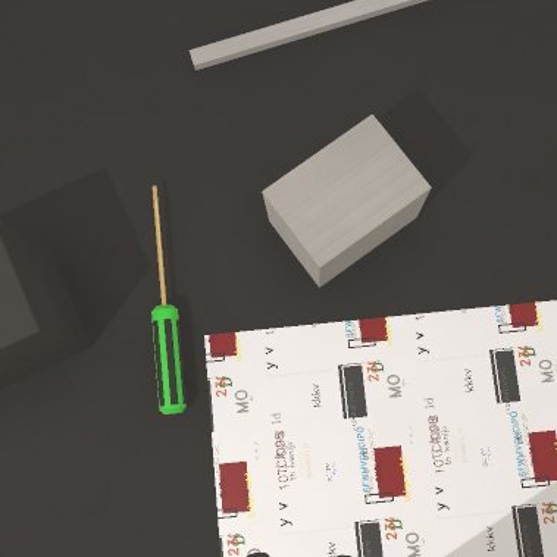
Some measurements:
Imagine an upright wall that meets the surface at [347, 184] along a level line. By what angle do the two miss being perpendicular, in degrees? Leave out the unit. 0
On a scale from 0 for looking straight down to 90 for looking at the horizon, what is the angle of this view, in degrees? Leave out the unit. 13
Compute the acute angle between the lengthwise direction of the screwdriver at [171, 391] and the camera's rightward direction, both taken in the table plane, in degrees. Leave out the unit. 84
